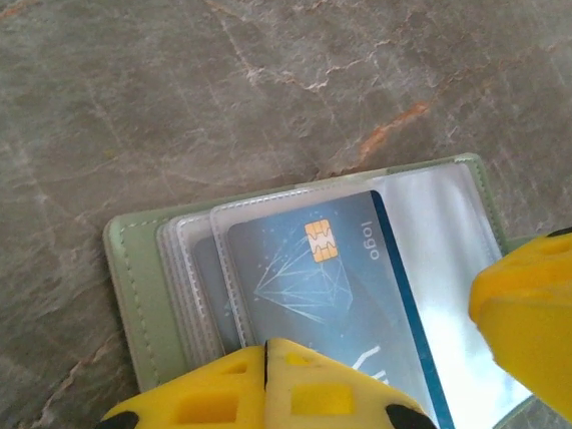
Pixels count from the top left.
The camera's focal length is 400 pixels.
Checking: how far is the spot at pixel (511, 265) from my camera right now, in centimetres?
12.3 centimetres.
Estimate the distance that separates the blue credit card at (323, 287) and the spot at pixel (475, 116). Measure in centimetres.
14.0 centimetres.
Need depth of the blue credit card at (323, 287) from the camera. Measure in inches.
4.4 inches.
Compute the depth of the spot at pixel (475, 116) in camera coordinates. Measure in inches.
7.9 inches.
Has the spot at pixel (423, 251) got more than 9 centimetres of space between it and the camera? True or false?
True.
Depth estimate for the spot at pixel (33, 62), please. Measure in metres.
0.093 metres.
